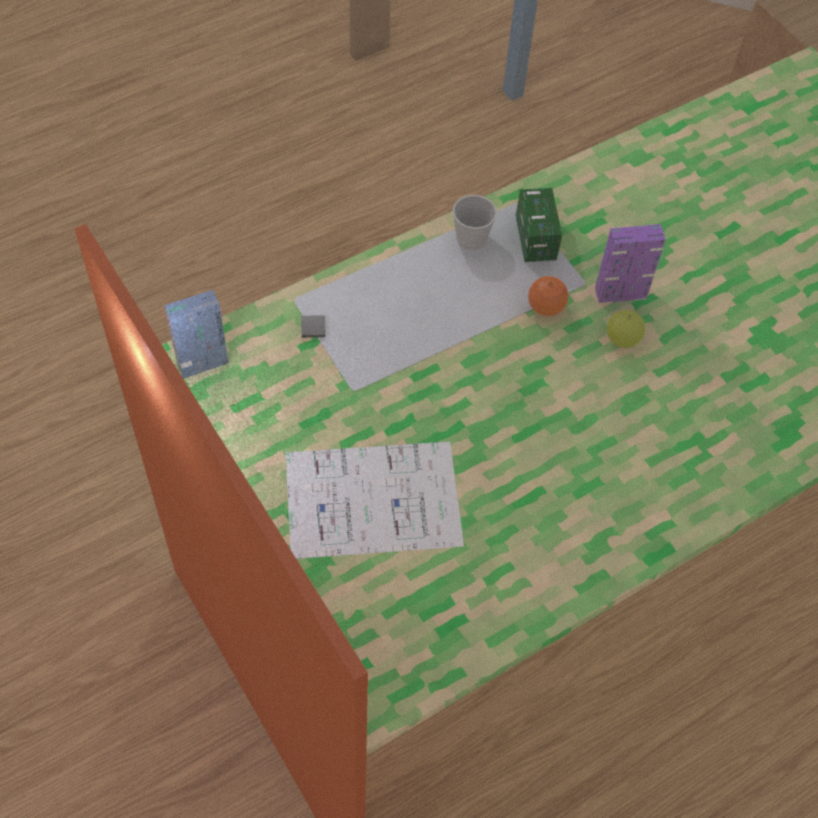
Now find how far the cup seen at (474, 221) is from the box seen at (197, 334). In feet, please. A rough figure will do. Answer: Approx. 2 ft
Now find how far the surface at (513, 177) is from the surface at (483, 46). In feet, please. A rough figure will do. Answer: Approx. 2 ft
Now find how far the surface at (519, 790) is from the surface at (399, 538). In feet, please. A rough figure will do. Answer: Approx. 3 ft
